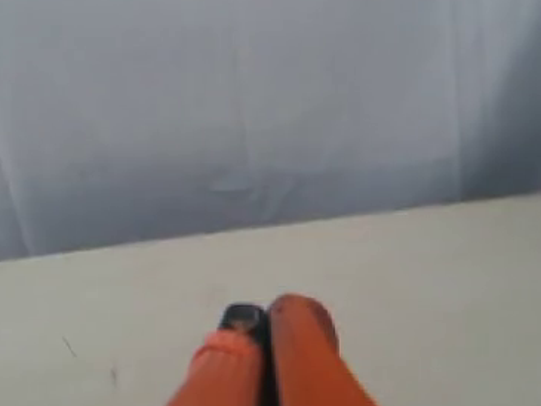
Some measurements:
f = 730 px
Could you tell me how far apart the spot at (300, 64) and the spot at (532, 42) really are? The distance is about 232 millimeters.
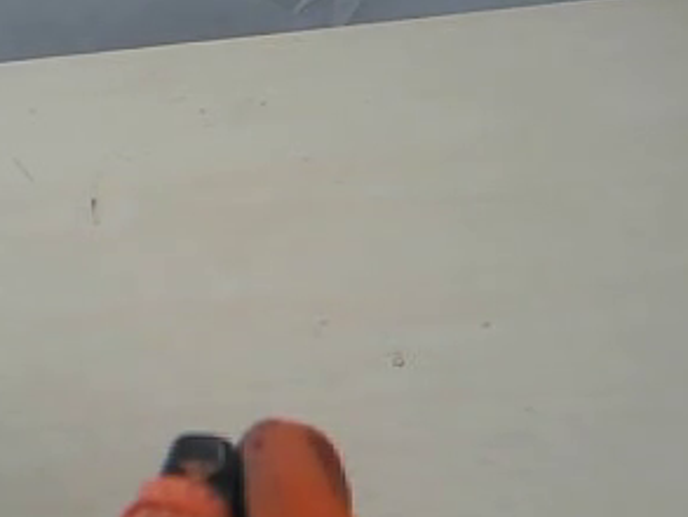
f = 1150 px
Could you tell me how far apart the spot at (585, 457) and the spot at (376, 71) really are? The distance is about 301 millimeters.
